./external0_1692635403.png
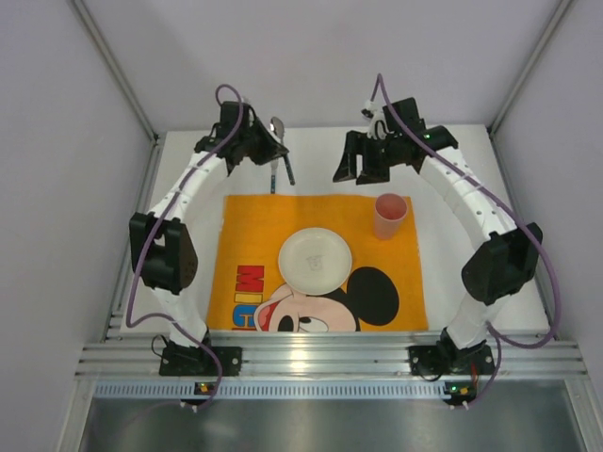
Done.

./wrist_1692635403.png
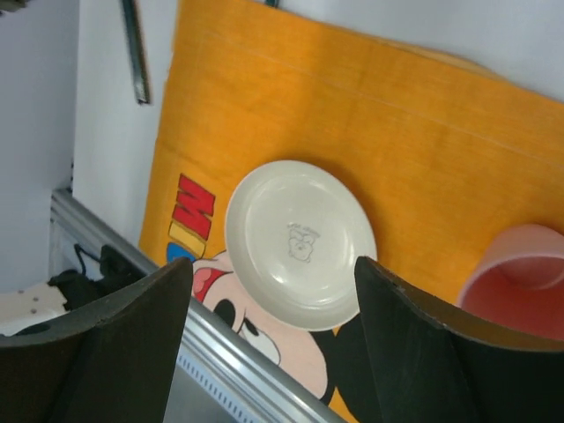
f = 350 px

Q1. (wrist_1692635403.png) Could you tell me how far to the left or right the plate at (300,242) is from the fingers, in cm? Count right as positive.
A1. 2.6

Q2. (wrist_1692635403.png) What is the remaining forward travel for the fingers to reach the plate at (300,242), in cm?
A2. 15.7

